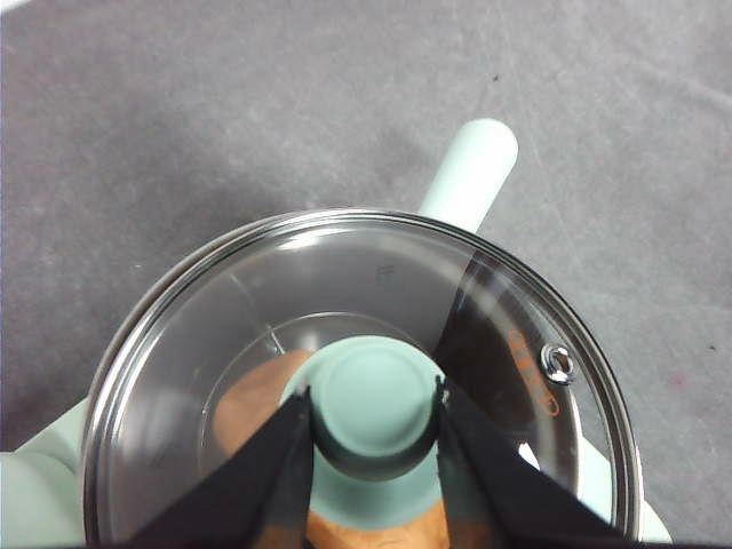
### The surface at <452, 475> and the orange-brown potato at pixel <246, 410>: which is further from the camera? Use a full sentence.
Between the surface at <452, 475> and the orange-brown potato at pixel <246, 410>, the object deeper in the scene is the orange-brown potato at pixel <246, 410>.

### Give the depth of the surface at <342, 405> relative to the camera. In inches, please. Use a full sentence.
Seen from the camera, the surface at <342, 405> lies at a depth of 4.3 inches.

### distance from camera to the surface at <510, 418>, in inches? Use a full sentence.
Seen from the camera, the surface at <510, 418> lies at a depth of 6.6 inches.

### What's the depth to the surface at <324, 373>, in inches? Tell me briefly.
The surface at <324, 373> is at a depth of 4.4 inches.

